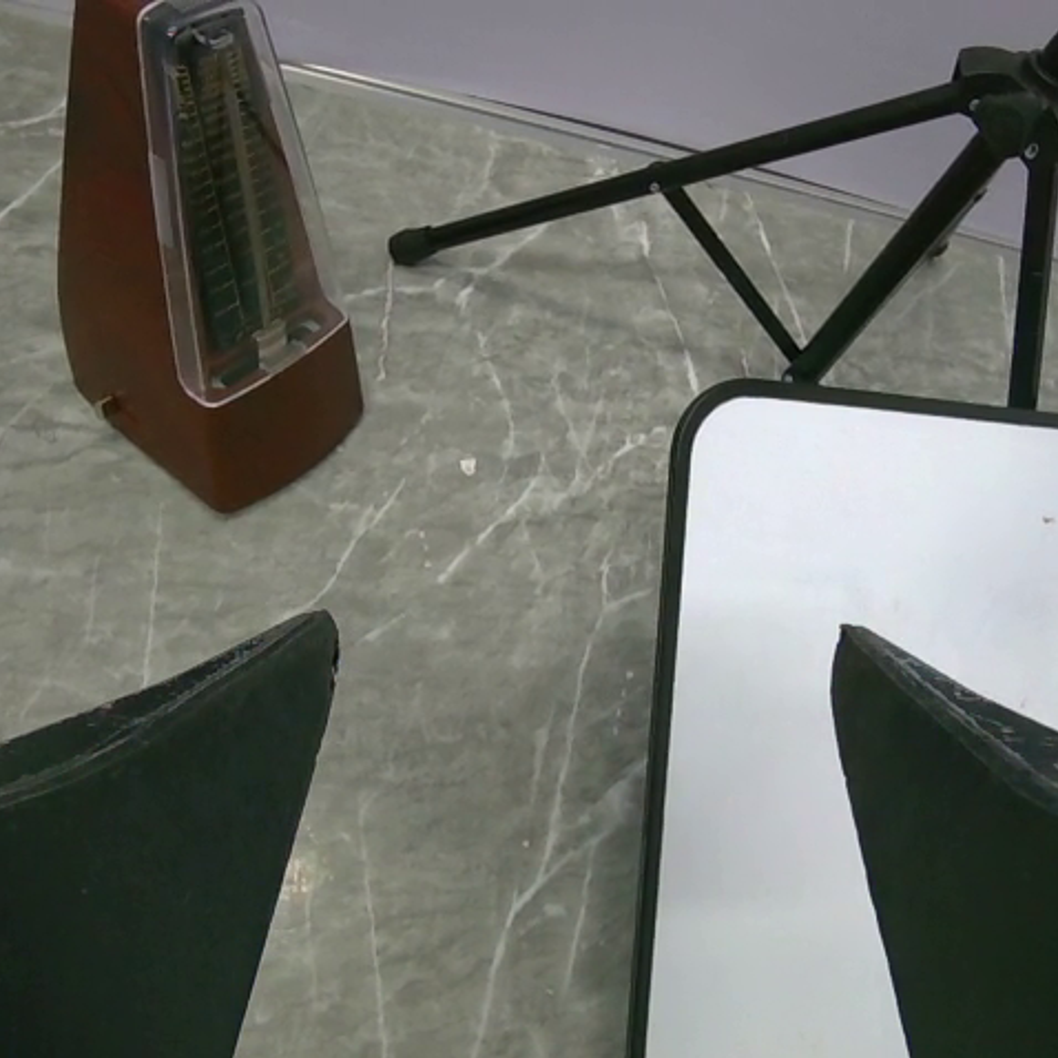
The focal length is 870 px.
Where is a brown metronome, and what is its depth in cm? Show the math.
Location: (209, 341)
Edges: (60, 279), (320, 213)
Size in pixels = √((320 − 60)² + (279 − 213)²) = 268 px
True size ≈ 10.5 cm
Distance = focal length × true size ÷ size in pixels = 870 × 10.5 ÷ 268 = 34.1 cm
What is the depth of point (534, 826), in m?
0.374
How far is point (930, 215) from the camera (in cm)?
42.1
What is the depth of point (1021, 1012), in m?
0.079
